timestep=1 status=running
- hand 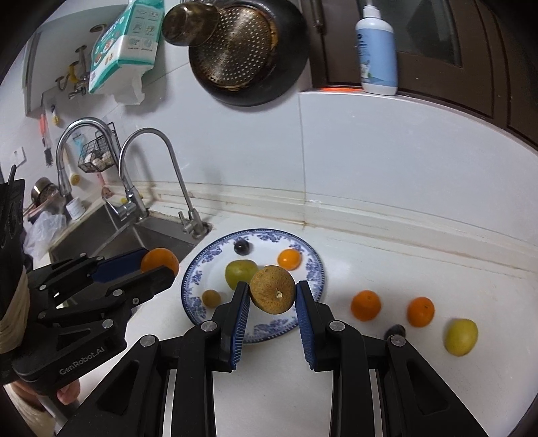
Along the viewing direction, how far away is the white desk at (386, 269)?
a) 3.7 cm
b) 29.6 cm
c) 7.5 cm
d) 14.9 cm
b)
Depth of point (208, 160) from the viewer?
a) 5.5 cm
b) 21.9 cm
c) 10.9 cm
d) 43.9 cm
d)
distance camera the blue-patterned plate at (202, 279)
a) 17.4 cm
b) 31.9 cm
b)
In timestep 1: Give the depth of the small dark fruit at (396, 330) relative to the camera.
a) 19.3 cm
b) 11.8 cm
a)
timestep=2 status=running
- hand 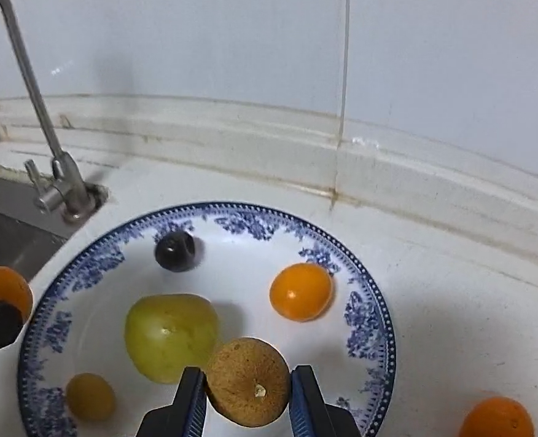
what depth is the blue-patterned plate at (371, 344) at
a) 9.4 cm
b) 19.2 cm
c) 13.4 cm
b)
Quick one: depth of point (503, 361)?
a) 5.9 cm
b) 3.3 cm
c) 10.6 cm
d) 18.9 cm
d)
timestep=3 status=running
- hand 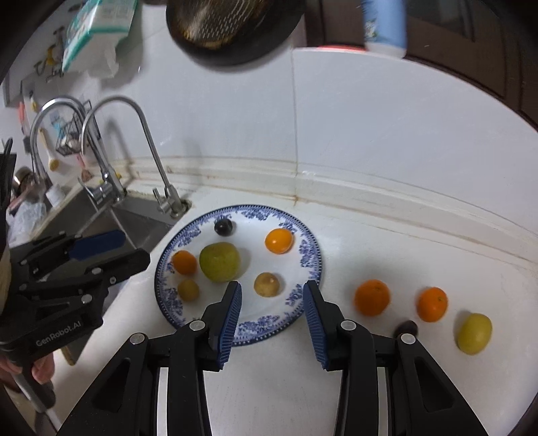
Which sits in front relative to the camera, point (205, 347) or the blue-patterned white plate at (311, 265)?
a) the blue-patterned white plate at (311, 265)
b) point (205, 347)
b)
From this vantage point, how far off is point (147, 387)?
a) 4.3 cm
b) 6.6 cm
a)
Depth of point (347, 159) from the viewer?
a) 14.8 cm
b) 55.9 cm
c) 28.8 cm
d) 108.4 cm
c)
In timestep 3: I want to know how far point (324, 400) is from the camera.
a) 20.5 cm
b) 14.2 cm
b)
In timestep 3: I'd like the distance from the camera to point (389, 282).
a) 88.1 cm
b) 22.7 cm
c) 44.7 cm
b)
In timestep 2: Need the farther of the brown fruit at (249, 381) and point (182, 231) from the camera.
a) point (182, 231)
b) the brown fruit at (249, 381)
a)
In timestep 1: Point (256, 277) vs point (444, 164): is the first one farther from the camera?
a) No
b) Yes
a)
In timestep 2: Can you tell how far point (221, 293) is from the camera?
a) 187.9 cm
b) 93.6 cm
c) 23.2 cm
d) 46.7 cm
c)
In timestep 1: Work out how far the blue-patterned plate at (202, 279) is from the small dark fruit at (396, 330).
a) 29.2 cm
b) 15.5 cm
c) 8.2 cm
a)
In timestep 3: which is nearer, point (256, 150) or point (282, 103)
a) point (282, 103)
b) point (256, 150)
a)
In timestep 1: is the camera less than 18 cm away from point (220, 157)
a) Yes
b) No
b)
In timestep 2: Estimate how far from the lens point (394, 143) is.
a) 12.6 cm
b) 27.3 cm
b)
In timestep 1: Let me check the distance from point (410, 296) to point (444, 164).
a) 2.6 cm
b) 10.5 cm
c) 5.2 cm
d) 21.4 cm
d)
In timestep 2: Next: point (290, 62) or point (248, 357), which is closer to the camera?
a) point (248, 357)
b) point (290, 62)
a)
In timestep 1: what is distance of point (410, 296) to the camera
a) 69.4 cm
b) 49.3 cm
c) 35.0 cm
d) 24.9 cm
d)
